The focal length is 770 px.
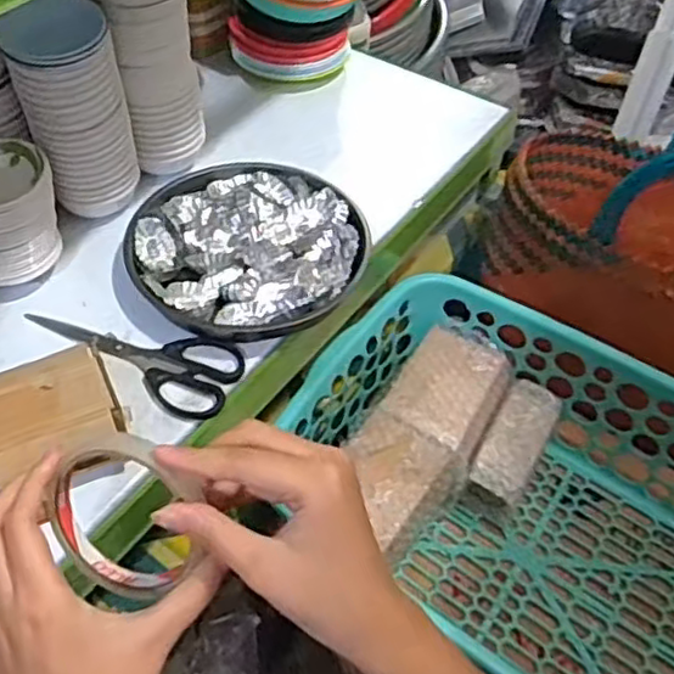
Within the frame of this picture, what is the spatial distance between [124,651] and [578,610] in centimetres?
51.7

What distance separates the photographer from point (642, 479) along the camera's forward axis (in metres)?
0.827

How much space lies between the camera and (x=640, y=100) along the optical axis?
0.919 m

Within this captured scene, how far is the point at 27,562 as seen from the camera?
1.168 ft

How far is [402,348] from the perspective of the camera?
2.792 ft

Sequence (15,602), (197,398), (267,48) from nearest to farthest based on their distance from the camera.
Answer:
(15,602) < (197,398) < (267,48)

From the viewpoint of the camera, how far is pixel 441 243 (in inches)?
35.60

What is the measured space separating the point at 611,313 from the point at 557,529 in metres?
0.220

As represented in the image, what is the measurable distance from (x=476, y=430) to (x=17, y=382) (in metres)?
0.439

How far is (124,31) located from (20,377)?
322 mm

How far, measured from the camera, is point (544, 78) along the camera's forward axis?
84.80 inches

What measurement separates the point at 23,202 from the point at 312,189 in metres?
0.270

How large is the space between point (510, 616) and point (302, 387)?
0.277m

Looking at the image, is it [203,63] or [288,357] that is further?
[203,63]

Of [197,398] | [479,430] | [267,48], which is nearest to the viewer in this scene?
[197,398]

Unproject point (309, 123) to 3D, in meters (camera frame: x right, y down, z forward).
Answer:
(-0.033, -0.241, 0.831)

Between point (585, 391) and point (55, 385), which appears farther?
point (585, 391)

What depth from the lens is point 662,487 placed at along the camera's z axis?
0.819 metres

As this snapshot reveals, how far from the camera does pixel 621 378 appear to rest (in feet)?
2.521

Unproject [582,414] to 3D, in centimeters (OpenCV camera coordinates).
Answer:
(24.8, 7.3, 85.1)

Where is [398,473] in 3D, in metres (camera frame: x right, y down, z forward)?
(0.050, 0.117, 0.714)

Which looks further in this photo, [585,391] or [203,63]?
[203,63]

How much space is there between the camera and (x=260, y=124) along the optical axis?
2.692 ft
